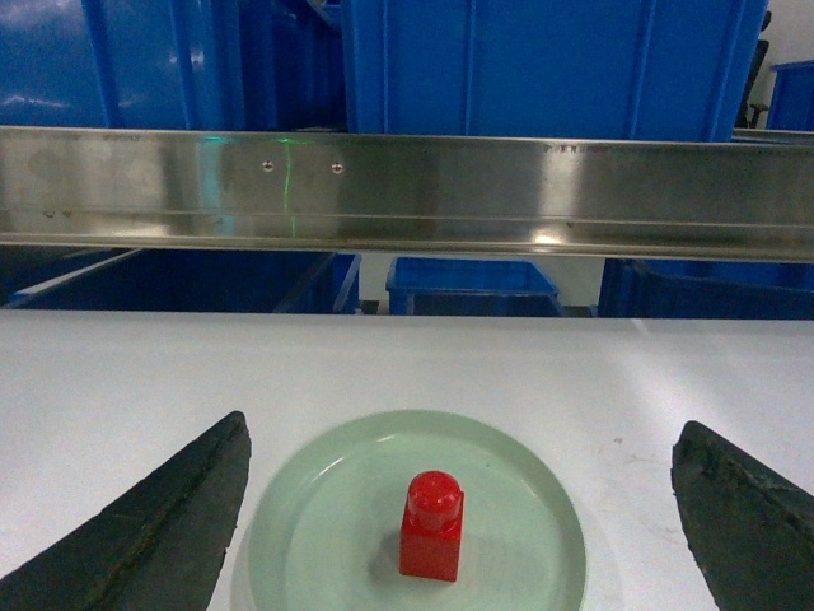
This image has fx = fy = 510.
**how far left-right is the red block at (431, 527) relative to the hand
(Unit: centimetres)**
0.2 left

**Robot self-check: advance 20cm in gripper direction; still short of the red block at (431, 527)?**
no

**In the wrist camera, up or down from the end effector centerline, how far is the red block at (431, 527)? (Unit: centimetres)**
15.4 down

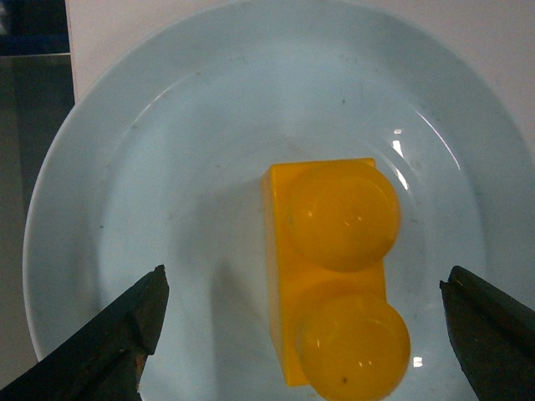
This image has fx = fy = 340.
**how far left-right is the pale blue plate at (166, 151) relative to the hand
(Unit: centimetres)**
4.8 left

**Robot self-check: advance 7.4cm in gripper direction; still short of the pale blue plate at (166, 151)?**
no

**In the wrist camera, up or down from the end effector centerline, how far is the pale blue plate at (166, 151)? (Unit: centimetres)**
2.5 up

